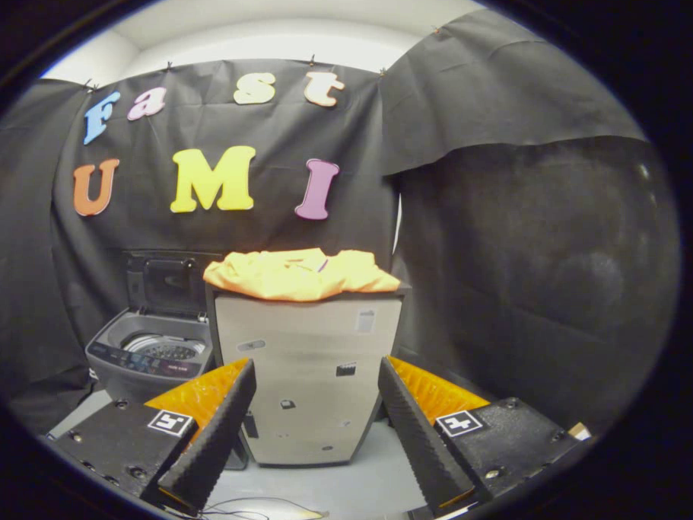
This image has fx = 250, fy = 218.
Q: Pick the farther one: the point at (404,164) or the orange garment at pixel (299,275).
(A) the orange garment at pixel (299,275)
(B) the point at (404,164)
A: (B)
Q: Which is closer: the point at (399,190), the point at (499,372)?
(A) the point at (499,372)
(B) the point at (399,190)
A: (A)
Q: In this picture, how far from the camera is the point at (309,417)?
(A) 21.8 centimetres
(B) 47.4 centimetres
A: (B)
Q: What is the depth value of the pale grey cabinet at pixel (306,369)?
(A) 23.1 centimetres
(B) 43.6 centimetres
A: (B)
